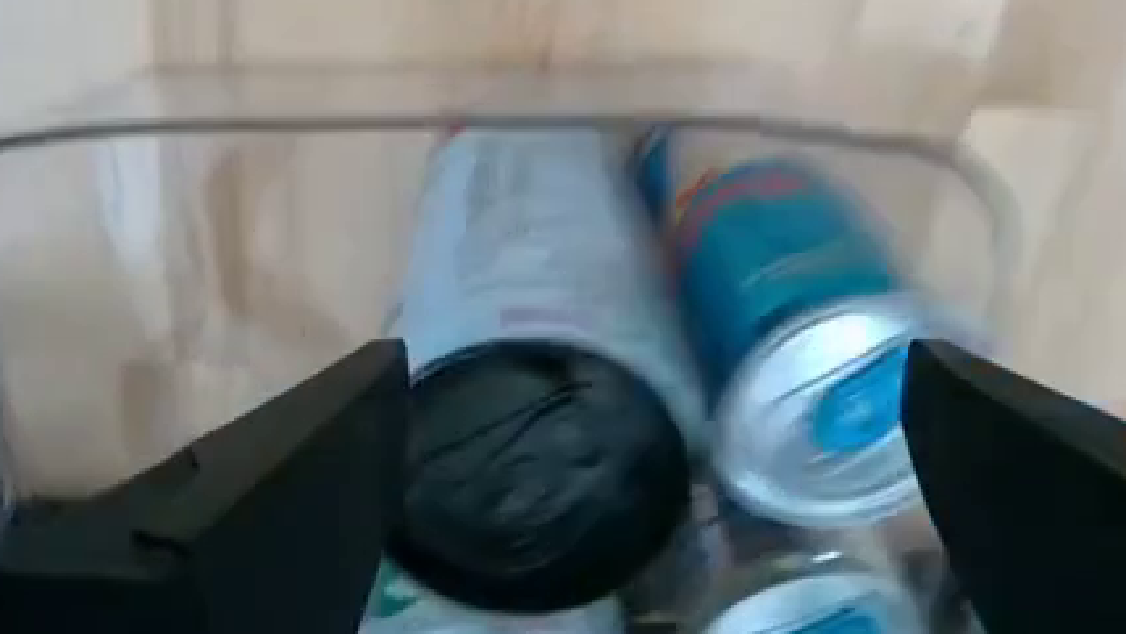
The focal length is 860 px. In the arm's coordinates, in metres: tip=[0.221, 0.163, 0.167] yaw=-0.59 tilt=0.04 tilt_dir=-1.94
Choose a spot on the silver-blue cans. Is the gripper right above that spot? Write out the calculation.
Silver-blue cans: at (774, 338)
Going straight down, the gripper lands at: (608, 81)
Offset right in the image ≈ 0.028 m
Offset up in the image ≈ -0.020 m
Image right, in the arm's axes = (cos(yaw), sin(yaw)) = (cos(-0.59), sin(-0.59)) = (0.831, -0.556)
Image up, in the arm's axes = (-sin(yaw), cos(yaw)) = (0.556, 0.831)
Move = offset right * image right + offset up * image up = 0.028 * (0.831, -0.556) + (-0.020) * (0.556, 0.831) = (0.012, -0.032) m
Target = tip + move = (0.221, 0.163) + (0.012, -0.032) = (0.233, 0.131) m
Length of the move = sqrt(0.012^2 + (-0.032)^2) = 0.034 m
Lined up (within 0.02 m)? 0.034 >= 0.02, so no
